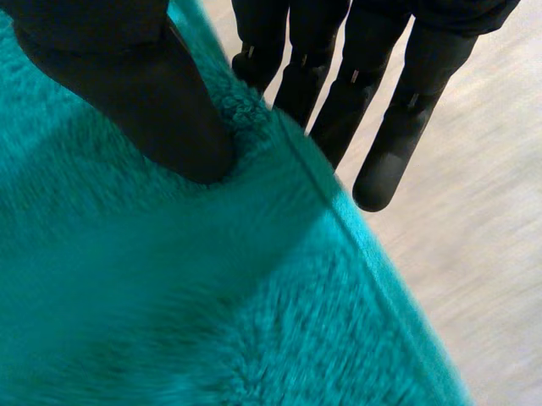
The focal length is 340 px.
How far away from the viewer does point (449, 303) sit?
Roughly 51.3 cm.
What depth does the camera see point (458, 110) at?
Roughly 54.2 cm.
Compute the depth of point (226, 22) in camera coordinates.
Roughly 59.0 cm.
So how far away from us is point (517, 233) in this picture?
Roughly 51.5 cm.
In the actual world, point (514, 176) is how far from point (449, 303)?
Roughly 22.7 cm.
